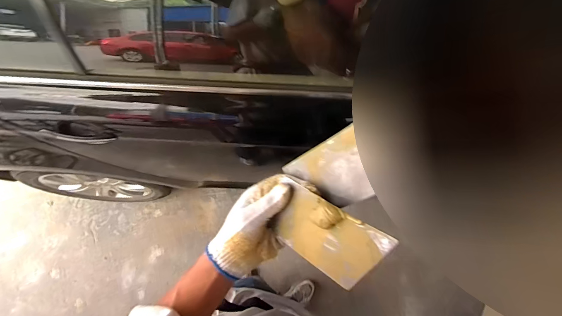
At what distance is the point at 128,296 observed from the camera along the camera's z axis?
1.396 metres

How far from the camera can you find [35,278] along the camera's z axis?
142.2 cm

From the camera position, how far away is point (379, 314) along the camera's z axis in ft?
4.464

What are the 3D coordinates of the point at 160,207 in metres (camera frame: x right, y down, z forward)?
(-0.669, 0.272, 1.539)

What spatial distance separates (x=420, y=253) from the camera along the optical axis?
1.386 m

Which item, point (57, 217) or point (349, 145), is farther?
point (57, 217)

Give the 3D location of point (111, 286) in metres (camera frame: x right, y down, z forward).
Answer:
(-0.860, 0.649, 1.407)

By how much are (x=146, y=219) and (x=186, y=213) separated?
0.732ft

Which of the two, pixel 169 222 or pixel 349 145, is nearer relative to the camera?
pixel 349 145

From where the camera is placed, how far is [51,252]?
1.490 m

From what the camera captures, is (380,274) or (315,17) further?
(380,274)

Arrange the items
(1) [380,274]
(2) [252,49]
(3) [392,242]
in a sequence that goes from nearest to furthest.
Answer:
1. (3) [392,242]
2. (2) [252,49]
3. (1) [380,274]

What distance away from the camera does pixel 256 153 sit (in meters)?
1.407

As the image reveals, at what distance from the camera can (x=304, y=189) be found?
1.026ft

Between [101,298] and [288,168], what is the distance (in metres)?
1.533

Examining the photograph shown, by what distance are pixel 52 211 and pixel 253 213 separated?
1.765 meters

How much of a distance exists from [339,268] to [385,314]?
1.336m

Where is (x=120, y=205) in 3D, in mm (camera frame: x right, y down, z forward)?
(-913, 271, 1577)

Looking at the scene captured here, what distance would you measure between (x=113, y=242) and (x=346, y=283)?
1.579m

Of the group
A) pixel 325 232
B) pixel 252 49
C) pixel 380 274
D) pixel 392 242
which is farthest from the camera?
pixel 380 274

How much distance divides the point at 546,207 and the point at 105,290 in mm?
1782

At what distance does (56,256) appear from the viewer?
1471mm

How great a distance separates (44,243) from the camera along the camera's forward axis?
1505 mm
